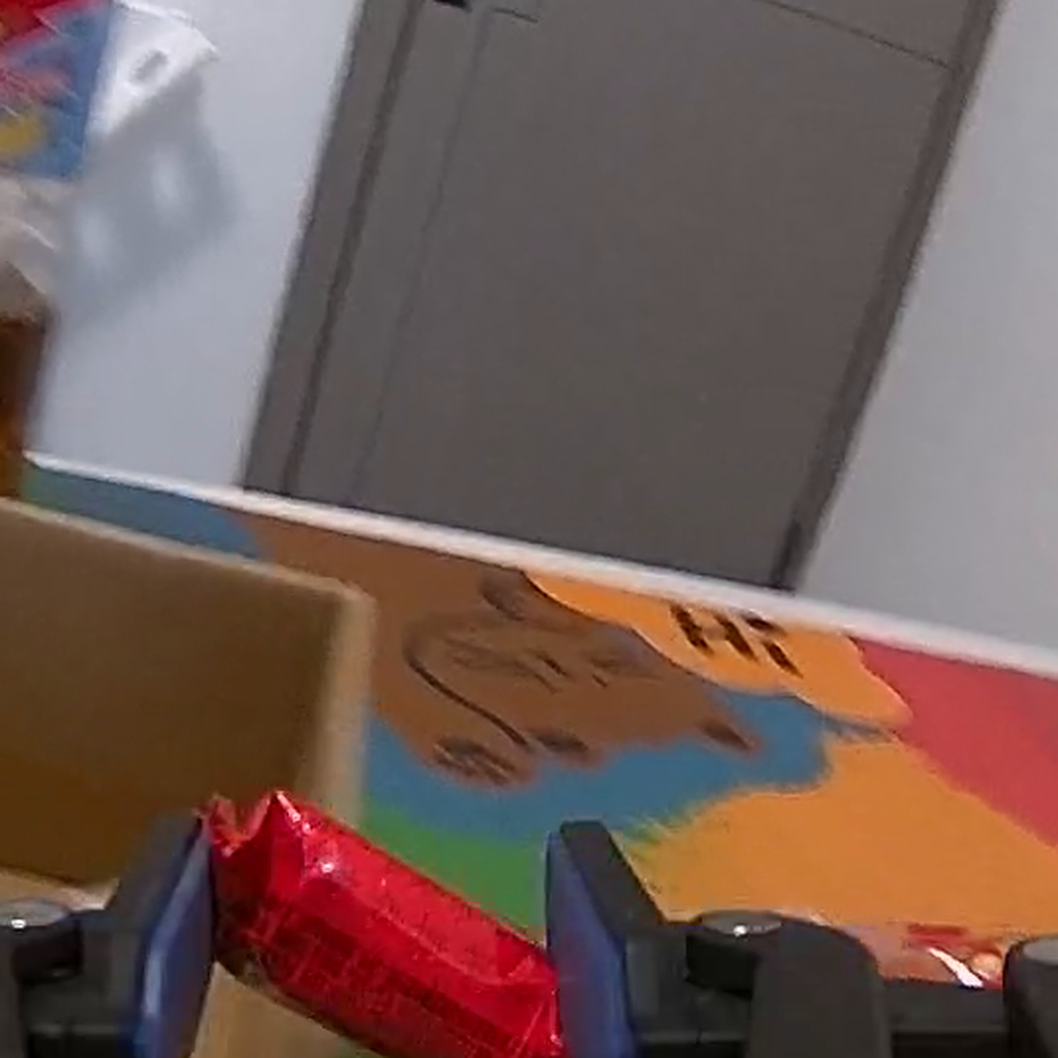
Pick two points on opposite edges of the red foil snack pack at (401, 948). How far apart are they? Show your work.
Real span ≈ 1.9 cm
Edges: (348, 1038), (441, 884)
Span in the image = √((441 - 348)² + (1038 - 884)²) = 180 px
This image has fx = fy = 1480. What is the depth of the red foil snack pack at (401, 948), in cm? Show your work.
Distance = focal length × real span / span in the image = 1480 × 1.9 / 180 = 15.6 cm
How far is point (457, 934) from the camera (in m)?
0.145
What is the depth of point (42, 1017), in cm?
10.1
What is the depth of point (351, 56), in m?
1.873
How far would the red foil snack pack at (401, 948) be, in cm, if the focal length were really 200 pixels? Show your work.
Distance = focal length × real span / span in the image = 200 × 1.9 / 180 = 2.1 cm
